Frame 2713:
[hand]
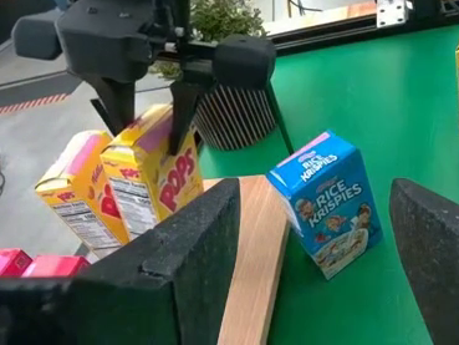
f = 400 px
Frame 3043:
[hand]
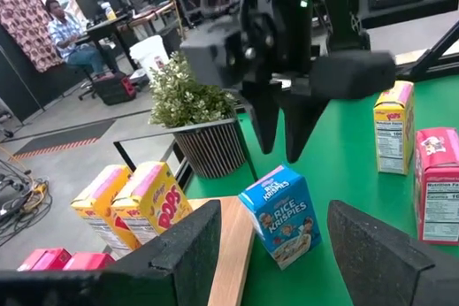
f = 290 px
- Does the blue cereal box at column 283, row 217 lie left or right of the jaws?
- Right.
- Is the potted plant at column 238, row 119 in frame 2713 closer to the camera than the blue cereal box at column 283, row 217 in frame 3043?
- Nope.
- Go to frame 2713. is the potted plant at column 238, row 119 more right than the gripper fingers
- Nope.
